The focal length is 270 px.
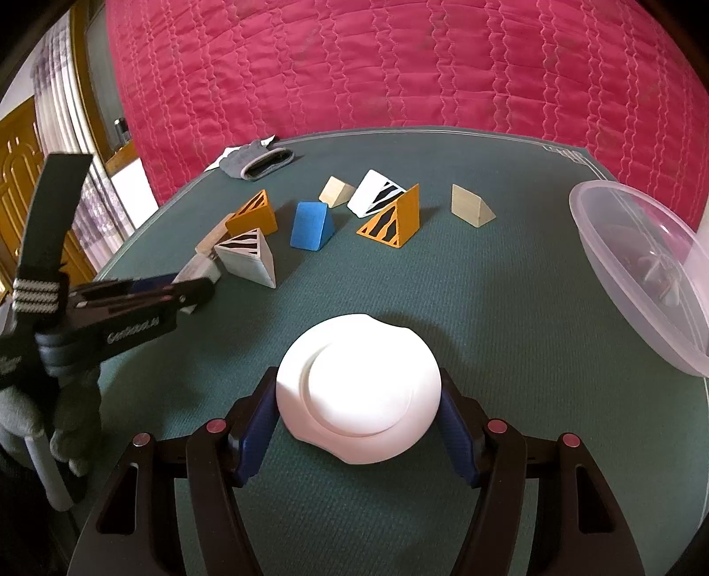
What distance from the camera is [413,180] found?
0.870 feet

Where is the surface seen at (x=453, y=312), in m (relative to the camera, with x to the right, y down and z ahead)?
(0.056, 0.007, 0.149)

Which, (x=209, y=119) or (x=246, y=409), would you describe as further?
(x=209, y=119)

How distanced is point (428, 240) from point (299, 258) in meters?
0.10

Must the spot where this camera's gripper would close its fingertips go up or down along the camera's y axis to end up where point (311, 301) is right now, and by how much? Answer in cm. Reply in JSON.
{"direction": "up", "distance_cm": 3.6}

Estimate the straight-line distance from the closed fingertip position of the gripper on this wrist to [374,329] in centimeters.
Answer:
2.8

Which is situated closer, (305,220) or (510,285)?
(510,285)

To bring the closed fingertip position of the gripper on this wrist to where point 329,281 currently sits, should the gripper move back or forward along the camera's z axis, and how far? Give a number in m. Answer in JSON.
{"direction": "forward", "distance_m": 0.053}

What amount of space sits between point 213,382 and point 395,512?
0.402ft

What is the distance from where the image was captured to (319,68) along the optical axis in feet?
1.24

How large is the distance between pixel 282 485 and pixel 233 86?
0.68 metres

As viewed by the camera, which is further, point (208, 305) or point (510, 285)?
point (208, 305)

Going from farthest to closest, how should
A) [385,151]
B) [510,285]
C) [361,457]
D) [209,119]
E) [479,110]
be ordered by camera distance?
[209,119], [479,110], [385,151], [510,285], [361,457]

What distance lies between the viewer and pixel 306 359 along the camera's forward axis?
0.11 m

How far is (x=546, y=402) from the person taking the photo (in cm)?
10.2

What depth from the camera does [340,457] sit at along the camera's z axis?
3.40 inches

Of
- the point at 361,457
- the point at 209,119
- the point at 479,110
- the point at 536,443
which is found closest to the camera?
the point at 536,443

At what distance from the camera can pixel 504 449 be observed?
0.06 metres

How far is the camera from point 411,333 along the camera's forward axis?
4.44 inches

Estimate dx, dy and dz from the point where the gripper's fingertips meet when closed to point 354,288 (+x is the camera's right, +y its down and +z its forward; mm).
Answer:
(-2, -44, 45)

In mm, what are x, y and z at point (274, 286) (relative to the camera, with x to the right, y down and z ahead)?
(-57, -10, 186)

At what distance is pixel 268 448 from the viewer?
0.11 meters

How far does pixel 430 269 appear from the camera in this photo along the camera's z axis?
174 millimetres

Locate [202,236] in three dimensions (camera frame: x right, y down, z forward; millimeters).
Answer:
(-173, -72, 269)

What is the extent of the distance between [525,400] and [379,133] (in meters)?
0.46

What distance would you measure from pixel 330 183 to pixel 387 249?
10.8 cm

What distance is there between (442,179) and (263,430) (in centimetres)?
27.7
